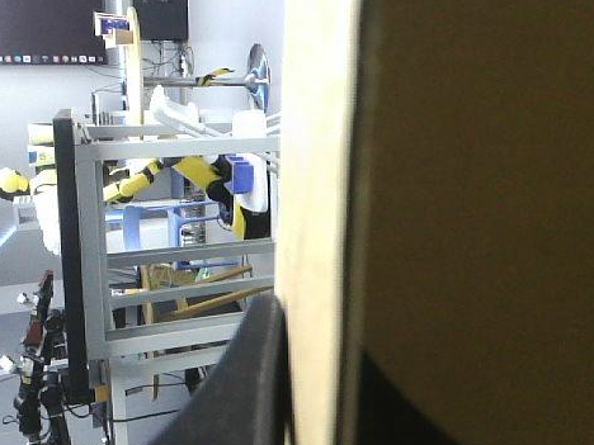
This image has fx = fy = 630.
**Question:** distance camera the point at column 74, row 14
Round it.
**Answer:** ~5.2 metres.

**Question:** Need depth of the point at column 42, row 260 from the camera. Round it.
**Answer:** ~5.5 metres.

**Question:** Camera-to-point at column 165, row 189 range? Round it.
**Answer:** ~4.9 metres.

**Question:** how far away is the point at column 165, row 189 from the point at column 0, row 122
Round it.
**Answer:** ~1.6 metres.

